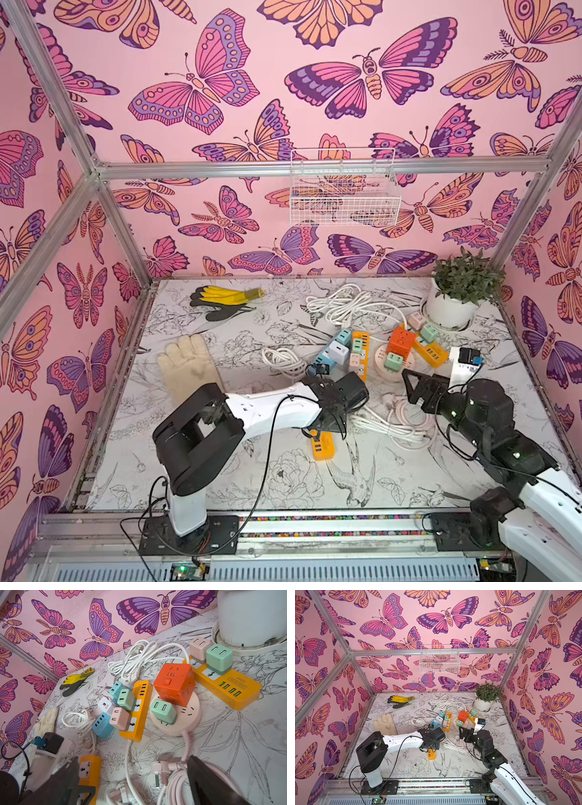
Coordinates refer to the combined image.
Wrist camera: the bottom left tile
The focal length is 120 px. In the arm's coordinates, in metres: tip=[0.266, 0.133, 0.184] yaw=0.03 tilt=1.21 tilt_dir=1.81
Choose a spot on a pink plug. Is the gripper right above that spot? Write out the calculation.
Pink plug: pixel (119, 718)
Going straight down, the gripper lands at: (181, 785)
Gap right in the image: about -0.094 m
Gap up in the image: about 0.116 m
Image right, in the arm's axes = (cos(yaw), sin(yaw)) = (cos(0.03), sin(0.03)) = (1.000, 0.030)
Image up, in the arm's axes = (-sin(yaw), cos(yaw)) = (-0.030, 1.000)
Move = gap right * image right + gap up * image up = -0.094 * (1.000, 0.030) + 0.116 * (-0.030, 1.000) = (-0.097, 0.113) m
Target = tip + move = (0.266, 0.133) + (-0.097, 0.113) = (0.169, 0.246) m
Distance to move = sqrt((-0.097)^2 + 0.113^2) = 0.149 m
Lined up (within 0.02 m)? 0.149 >= 0.02, so no
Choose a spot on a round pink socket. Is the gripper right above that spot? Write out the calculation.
Round pink socket: pixel (187, 718)
Going straight down, the gripper lands at: (181, 785)
Gap right in the image: about 0.041 m
Gap up in the image: about 0.099 m
Image right, in the arm's axes = (cos(yaw), sin(yaw)) = (cos(0.03), sin(0.03)) = (1.000, 0.030)
Image up, in the arm's axes = (-sin(yaw), cos(yaw)) = (-0.030, 1.000)
Move = gap right * image right + gap up * image up = 0.041 * (1.000, 0.030) + 0.099 * (-0.030, 1.000) = (0.038, 0.100) m
Target = tip + move = (0.266, 0.133) + (0.038, 0.100) = (0.304, 0.233) m
Distance to move = sqrt(0.038^2 + 0.100^2) = 0.107 m
Lined up (within 0.02 m)? 0.107 >= 0.02, so no
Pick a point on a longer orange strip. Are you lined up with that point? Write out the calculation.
Longer orange strip: pixel (139, 728)
Going straight down, the gripper lands at: (181, 785)
Gap right in the image: about -0.070 m
Gap up in the image: about 0.110 m
Image right, in the arm's axes = (cos(yaw), sin(yaw)) = (cos(0.03), sin(0.03)) = (1.000, 0.030)
Image up, in the arm's axes = (-sin(yaw), cos(yaw)) = (-0.030, 1.000)
Move = gap right * image right + gap up * image up = -0.070 * (1.000, 0.030) + 0.110 * (-0.030, 1.000) = (-0.073, 0.108) m
Target = tip + move = (0.266, 0.133) + (-0.073, 0.108) = (0.193, 0.241) m
Distance to move = sqrt((-0.073)^2 + 0.108^2) = 0.130 m
Lined up (within 0.02 m)? 0.130 >= 0.02, so no
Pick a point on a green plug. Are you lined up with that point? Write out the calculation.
Green plug: pixel (126, 699)
Going straight down, the gripper lands at: (181, 785)
Gap right in the image: about -0.077 m
Gap up in the image: about 0.158 m
Image right, in the arm's axes = (cos(yaw), sin(yaw)) = (cos(0.03), sin(0.03)) = (1.000, 0.030)
Image up, in the arm's axes = (-sin(yaw), cos(yaw)) = (-0.030, 1.000)
Move = gap right * image right + gap up * image up = -0.077 * (1.000, 0.030) + 0.158 * (-0.030, 1.000) = (-0.082, 0.156) m
Target = tip + move = (0.266, 0.133) + (-0.082, 0.156) = (0.184, 0.289) m
Distance to move = sqrt((-0.082)^2 + 0.156^2) = 0.176 m
Lined up (within 0.02 m)? 0.176 >= 0.02, so no
